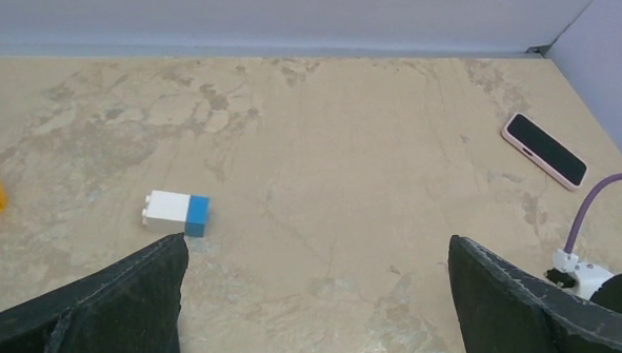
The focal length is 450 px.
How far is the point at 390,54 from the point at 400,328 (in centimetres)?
46.6

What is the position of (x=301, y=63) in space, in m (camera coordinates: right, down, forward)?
(-0.013, -0.171, 0.688)

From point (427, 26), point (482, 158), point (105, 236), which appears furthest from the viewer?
point (427, 26)

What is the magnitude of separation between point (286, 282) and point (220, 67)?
0.32 meters

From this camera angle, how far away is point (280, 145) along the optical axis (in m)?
0.59

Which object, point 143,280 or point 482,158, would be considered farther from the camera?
point 482,158

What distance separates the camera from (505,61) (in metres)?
0.85

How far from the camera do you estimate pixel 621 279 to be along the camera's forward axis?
1.084 feet

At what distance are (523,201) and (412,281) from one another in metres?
0.25

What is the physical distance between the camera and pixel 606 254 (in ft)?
2.09

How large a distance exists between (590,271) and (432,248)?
18.5cm

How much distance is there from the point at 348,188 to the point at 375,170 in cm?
5.3

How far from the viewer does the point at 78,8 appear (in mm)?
566

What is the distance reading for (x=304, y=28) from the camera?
2.279 feet

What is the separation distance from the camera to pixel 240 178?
0.55m

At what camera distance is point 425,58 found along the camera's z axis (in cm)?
78.1

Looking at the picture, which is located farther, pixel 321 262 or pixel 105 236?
pixel 321 262

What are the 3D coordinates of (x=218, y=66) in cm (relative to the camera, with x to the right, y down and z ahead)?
(-12.8, -15.3, 63.9)

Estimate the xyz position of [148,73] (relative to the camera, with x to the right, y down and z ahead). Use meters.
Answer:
(-0.210, -0.134, 0.600)

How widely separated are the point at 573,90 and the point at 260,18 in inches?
24.79

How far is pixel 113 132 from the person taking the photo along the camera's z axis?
537 millimetres

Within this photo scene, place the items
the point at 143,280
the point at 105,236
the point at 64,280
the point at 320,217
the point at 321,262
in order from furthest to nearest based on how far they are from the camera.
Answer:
1. the point at 320,217
2. the point at 321,262
3. the point at 105,236
4. the point at 64,280
5. the point at 143,280

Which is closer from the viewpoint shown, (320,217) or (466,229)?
(320,217)
